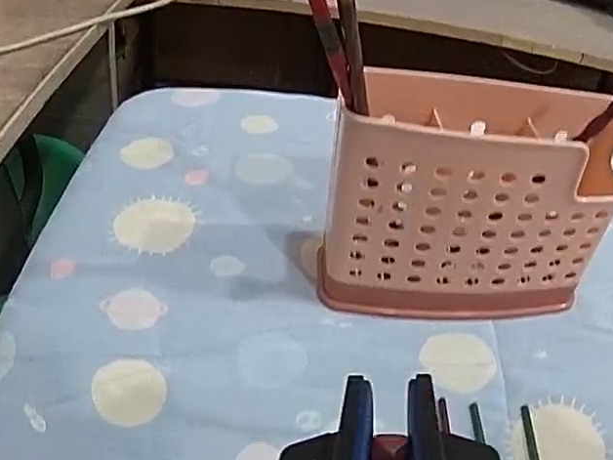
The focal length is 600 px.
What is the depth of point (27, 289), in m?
0.349
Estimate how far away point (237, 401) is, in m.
0.324
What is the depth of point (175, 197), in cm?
44.2
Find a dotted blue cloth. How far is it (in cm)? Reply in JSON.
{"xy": [163, 349], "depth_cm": 33.9}
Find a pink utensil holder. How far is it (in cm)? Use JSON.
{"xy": [445, 221], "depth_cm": 34.4}
